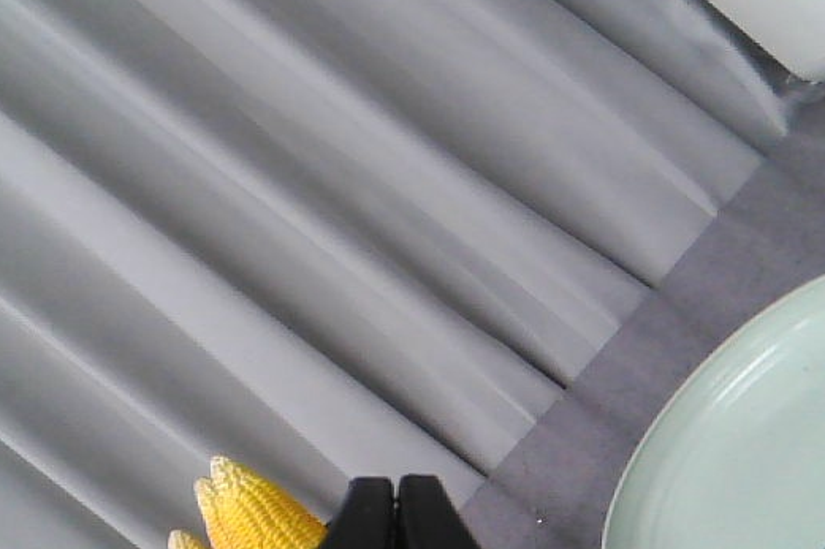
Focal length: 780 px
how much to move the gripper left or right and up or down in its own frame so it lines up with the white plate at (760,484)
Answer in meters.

It's 0.170 meters right and 0.124 meters down.

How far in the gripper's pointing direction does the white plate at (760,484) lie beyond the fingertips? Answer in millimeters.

About 212 millimeters.

